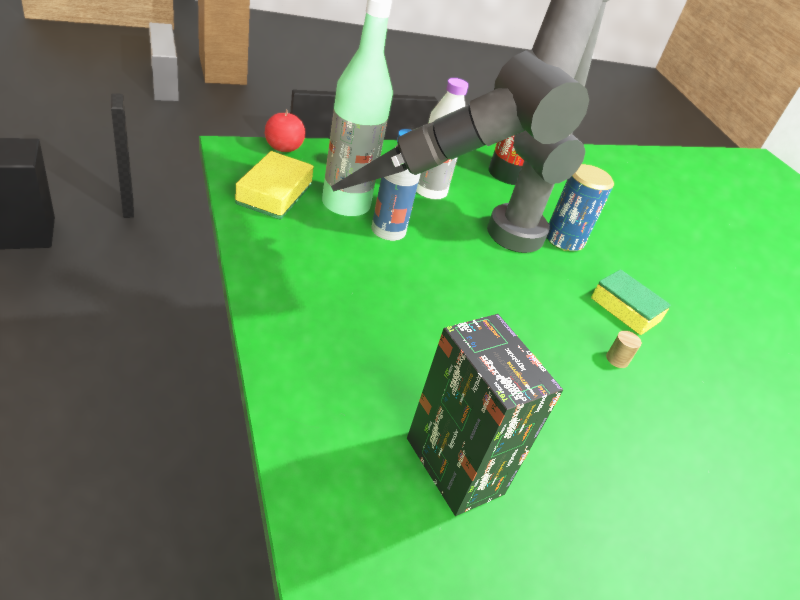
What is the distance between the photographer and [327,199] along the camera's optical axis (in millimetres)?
953

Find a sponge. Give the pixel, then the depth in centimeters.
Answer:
(630, 301), 87.6 centimeters

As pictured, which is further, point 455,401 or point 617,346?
point 617,346

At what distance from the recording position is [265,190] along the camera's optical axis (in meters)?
0.901

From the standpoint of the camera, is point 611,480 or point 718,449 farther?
point 718,449

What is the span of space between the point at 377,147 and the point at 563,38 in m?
0.313

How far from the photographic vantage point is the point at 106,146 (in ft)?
8.075

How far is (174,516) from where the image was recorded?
1427 millimetres

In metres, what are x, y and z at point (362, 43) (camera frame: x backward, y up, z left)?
(-0.815, 0.329, 0.048)

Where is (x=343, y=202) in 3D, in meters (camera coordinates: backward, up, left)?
(-0.941, 0.144, 0.084)

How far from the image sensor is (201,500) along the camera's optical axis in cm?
146.7

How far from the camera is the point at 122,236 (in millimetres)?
2092

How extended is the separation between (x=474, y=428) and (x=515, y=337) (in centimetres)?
8.9

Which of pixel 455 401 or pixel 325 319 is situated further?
pixel 325 319

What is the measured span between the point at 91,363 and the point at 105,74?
69.59 inches

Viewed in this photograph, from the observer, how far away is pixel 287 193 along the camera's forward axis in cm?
90.7

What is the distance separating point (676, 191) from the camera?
123.2 cm

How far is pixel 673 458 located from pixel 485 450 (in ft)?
0.994
